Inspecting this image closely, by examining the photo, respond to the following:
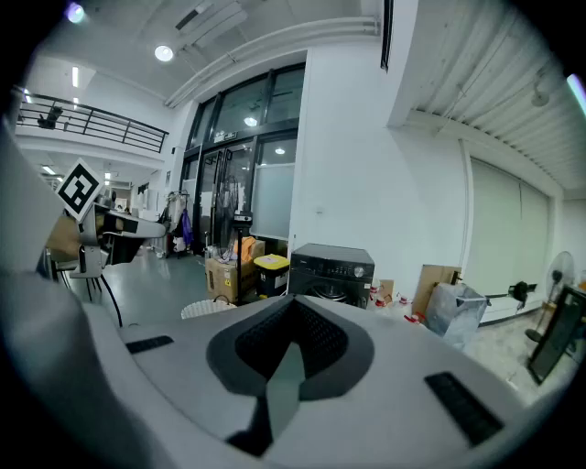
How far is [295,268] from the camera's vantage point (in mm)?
997

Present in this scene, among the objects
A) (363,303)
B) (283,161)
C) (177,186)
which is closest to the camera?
(363,303)

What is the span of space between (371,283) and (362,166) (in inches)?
50.90

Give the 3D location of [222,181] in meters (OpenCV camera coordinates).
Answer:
(-1.488, -0.999, 2.573)

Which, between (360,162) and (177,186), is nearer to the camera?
(360,162)

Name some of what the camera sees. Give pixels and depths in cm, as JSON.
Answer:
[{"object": "basket", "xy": [210, 310], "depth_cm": 91.0}, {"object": "machine", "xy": [330, 268], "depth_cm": 89.5}]

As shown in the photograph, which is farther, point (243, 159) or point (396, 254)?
point (243, 159)

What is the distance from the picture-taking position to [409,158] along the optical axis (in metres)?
1.224

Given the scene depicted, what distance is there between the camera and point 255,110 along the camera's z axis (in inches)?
91.89

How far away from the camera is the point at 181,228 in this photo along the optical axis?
2.666m

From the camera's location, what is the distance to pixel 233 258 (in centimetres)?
174.7

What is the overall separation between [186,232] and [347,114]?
3699 mm

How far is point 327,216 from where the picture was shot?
5.308 ft

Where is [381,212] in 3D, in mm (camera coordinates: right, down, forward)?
(976, -205, 1397)

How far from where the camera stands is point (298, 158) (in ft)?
5.552

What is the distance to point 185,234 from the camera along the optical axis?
8.699 ft

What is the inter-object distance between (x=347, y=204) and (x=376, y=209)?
33.8 cm

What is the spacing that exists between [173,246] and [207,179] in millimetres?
1782
